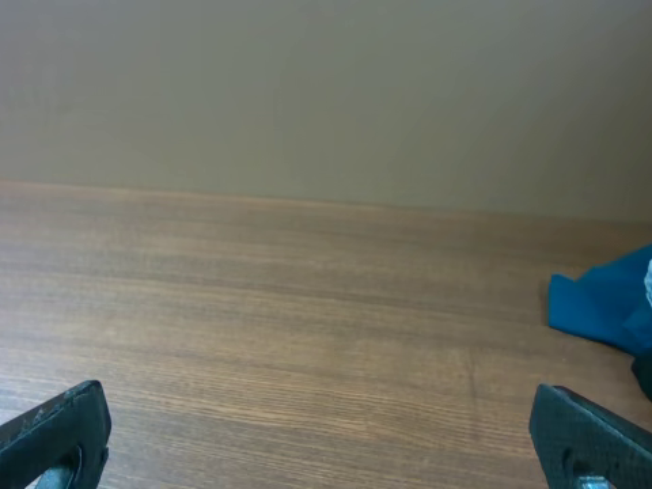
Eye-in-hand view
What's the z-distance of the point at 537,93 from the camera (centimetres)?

Roughly 52.0 centimetres.

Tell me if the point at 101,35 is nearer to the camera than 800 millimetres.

Yes.

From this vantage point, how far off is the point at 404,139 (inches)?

Roughly 22.4 inches.

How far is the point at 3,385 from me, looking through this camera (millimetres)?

Roughly 323 millimetres.

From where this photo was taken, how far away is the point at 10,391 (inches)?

Roughly 12.5 inches.

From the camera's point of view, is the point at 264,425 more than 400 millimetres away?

No.

